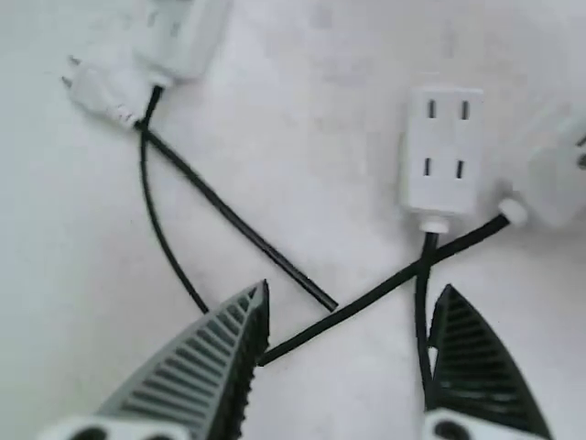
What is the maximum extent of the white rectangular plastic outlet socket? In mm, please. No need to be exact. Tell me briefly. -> Estimated 48 millimetres.
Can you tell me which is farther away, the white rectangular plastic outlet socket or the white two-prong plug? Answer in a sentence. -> That would be the white two-prong plug.
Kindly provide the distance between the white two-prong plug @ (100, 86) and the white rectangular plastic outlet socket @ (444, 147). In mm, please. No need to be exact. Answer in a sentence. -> The distance is about 150 millimetres.
